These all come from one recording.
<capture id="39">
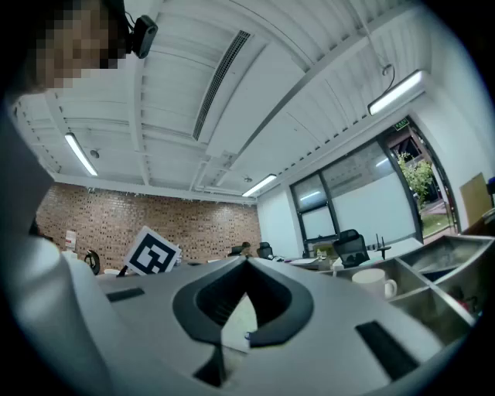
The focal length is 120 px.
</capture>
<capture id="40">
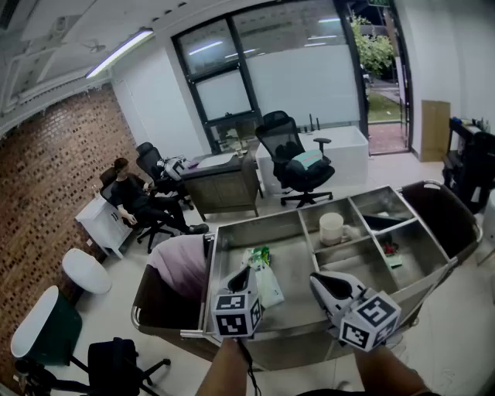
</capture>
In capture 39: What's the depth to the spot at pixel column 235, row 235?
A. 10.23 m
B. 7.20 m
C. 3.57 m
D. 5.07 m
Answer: C
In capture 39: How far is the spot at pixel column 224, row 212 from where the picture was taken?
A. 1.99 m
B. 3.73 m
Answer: B
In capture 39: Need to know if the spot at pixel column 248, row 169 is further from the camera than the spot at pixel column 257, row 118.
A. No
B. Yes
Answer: B
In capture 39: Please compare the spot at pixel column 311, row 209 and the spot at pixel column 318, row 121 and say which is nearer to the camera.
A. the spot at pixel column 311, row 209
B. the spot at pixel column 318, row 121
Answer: B
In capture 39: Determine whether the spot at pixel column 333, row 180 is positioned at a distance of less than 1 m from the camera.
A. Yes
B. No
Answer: B
